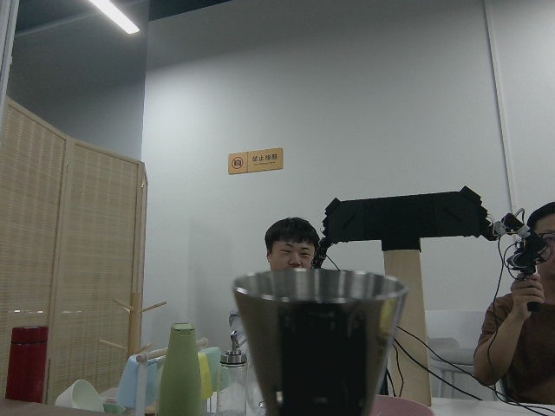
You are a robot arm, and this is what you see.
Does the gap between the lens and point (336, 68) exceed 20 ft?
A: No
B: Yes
A
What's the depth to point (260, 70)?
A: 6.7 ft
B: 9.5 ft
B
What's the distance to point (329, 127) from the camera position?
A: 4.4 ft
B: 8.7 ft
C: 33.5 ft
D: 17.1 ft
B
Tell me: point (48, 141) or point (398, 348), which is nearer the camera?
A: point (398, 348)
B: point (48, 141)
A
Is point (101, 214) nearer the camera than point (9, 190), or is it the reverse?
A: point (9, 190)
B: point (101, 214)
A
